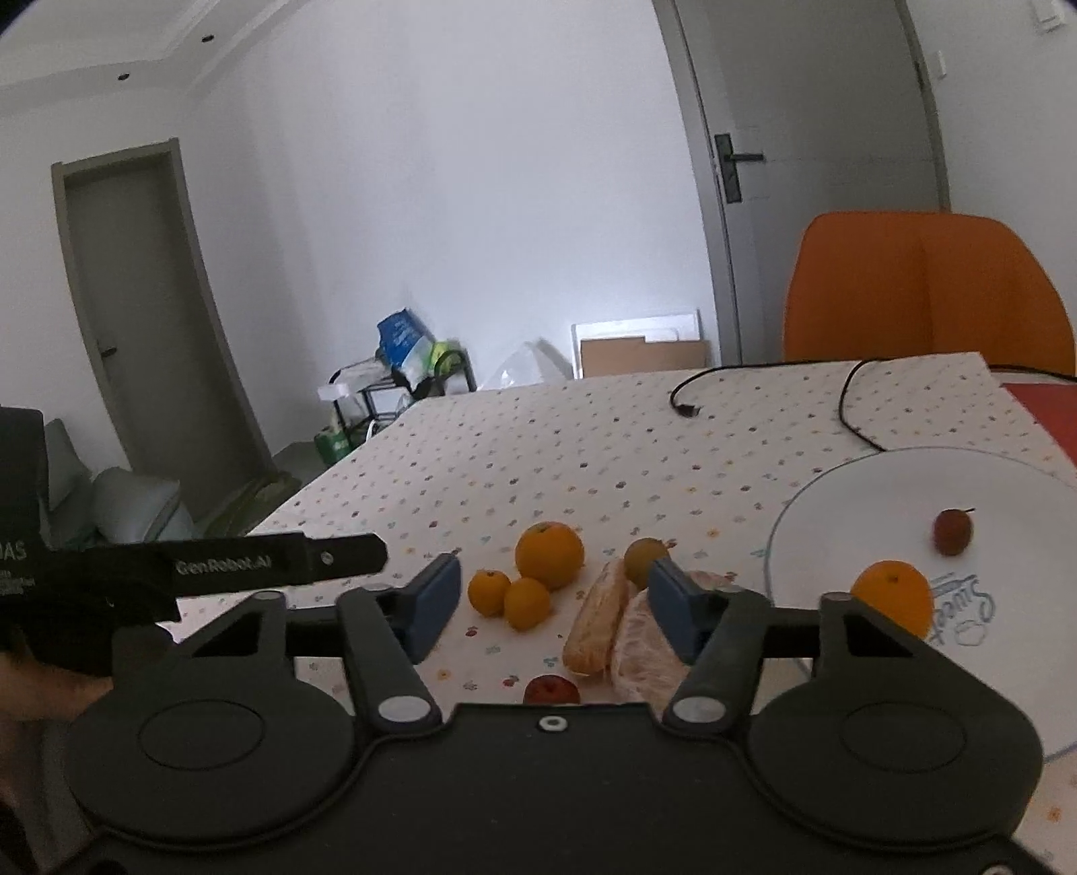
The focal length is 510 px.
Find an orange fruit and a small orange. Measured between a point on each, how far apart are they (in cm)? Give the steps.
Orange fruit: pixel (547, 551), depth ≈ 27.1 cm
Small orange: pixel (525, 600), depth ≈ 25.4 cm
Gap in the image plane ≈ 2.5 cm
Depth gap = 27.1 − 25.4 = 1.7 cm
Straight-line distance = √(gap in the image plane² + depth gap²) = √(2.5² + 1.7²) = 3.0 cm
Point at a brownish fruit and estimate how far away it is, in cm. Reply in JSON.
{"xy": [951, 533], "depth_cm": 20.3}
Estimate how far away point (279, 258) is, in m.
2.089
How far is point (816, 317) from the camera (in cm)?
58.6
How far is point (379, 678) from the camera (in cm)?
6.3
